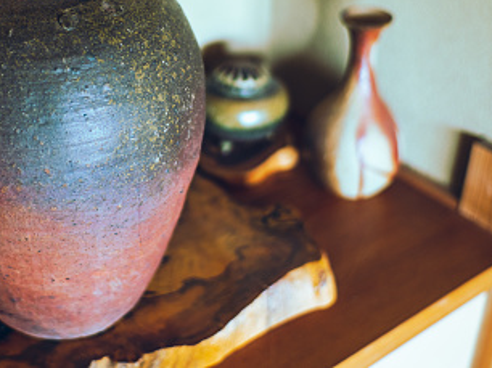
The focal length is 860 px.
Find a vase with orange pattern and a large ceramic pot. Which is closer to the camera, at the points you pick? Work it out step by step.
Vase with orange pattern: at (356, 119), depth ≈ 105.5 cm
Large ceramic pot: at (47, 121), depth ≈ 73.1 cm
Compare the depths: 73.1 < 105.5
Answer: large ceramic pot
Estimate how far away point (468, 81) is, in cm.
101.2
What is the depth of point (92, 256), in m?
0.806
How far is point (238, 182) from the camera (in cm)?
112.8
